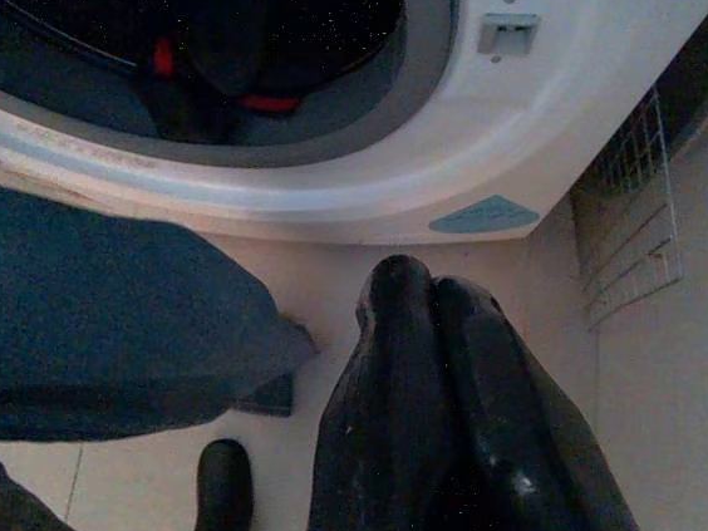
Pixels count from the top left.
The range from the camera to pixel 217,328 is 33.0 centimetres.
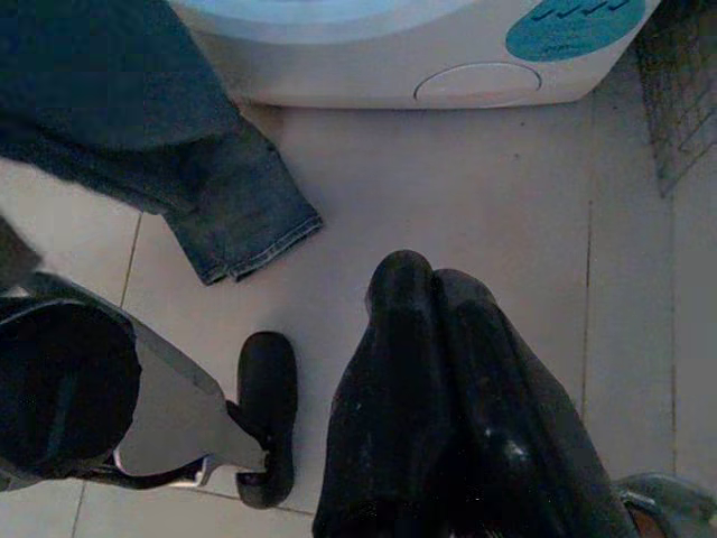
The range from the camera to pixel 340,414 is 6.2 centimetres.
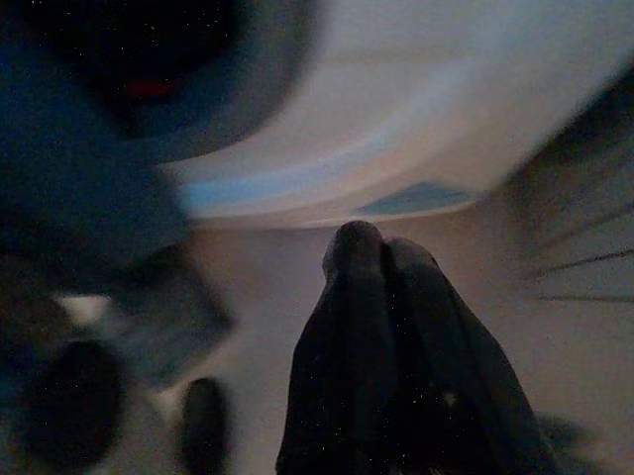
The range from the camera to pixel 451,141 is 19.7 centimetres.
